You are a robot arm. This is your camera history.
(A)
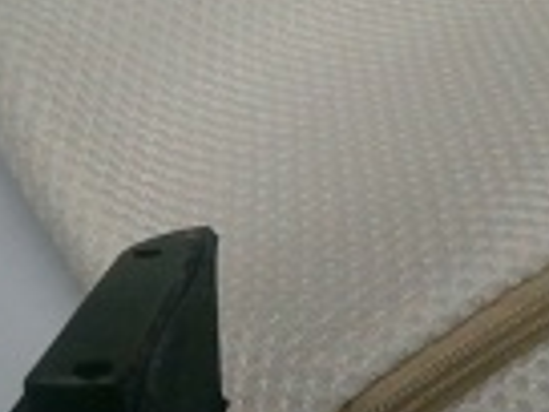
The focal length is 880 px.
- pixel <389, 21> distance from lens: 8.5 in
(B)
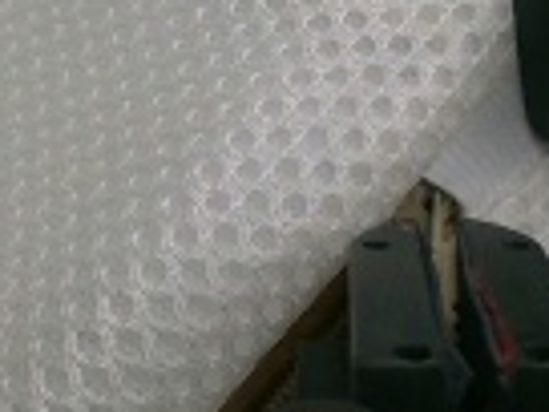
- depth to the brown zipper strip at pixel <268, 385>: 4.3 in
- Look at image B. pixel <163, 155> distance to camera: 5.0 in
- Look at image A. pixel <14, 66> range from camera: 7.7 in
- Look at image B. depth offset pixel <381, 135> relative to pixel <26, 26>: -1.8 in
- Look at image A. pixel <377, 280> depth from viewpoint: 6.4 in
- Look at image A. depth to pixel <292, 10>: 8.6 in
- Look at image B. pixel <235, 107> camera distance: 4.8 in
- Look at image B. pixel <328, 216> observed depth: 4.2 in
